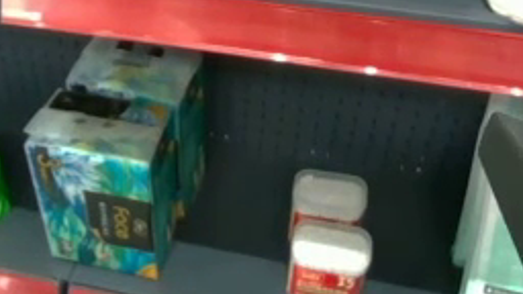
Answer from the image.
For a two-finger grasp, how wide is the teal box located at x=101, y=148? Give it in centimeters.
14.8
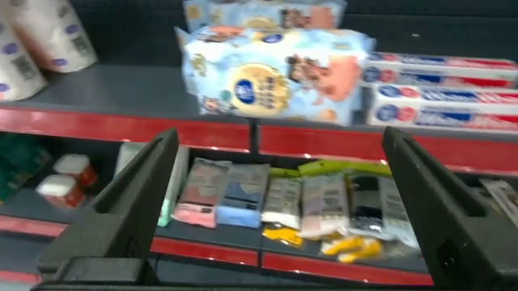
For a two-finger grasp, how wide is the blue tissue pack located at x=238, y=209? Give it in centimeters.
11.4
